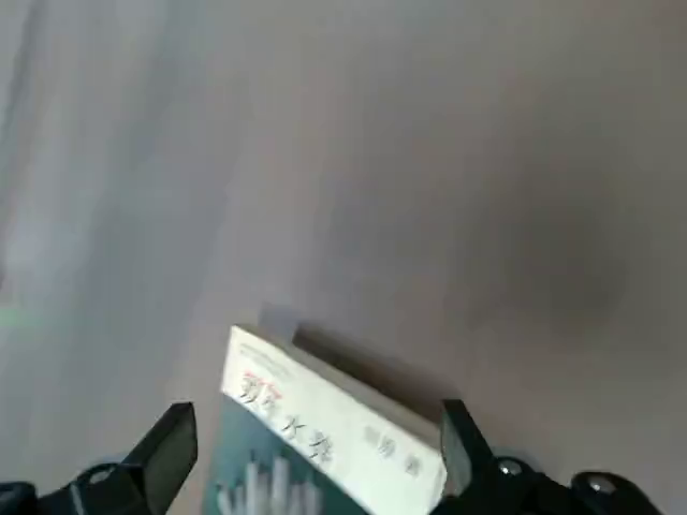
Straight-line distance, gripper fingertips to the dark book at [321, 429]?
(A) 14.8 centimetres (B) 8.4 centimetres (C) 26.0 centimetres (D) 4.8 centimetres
(B) 8.4 centimetres
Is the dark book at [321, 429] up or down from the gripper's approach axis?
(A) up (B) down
(B) down
